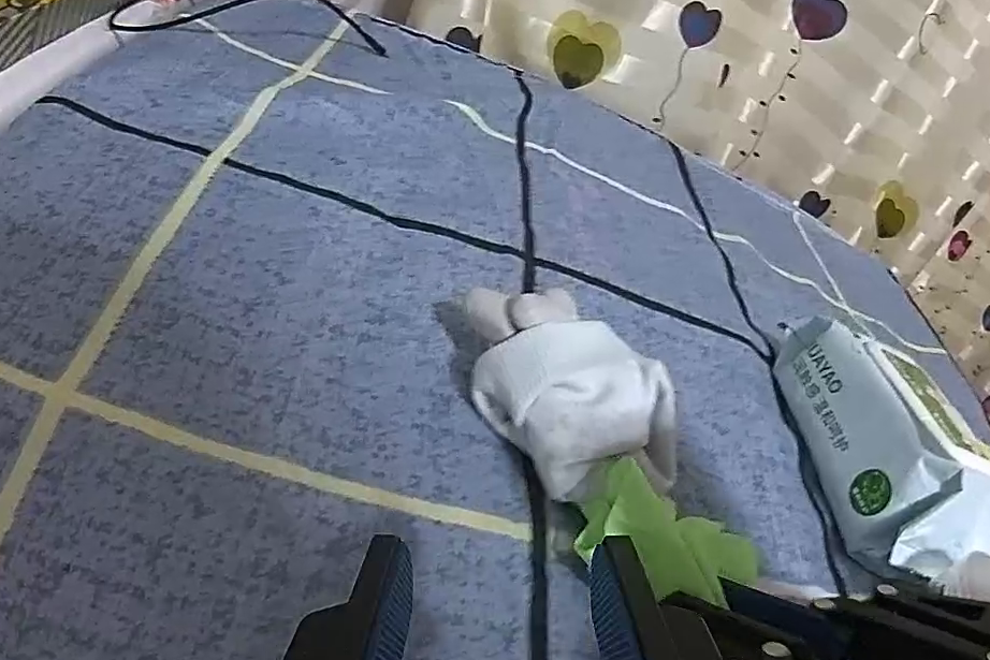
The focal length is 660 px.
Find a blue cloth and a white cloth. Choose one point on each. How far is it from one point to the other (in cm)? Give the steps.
Blue cloth: pixel (299, 330), depth ~ 23.8 cm
White cloth: pixel (567, 392), depth ~ 22.7 cm
Gap across the image ~ 10.0 cm
Depth gap = 23.8 - 22.7 = 1.1 cm
Straight-line distance = sqrt(gap across the image**2 + depth gap**2) = sqrt(10.0**2 + 1.1**2) = 10.1 cm
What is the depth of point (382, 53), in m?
0.46
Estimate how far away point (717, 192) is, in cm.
55.6
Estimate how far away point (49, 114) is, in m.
0.25
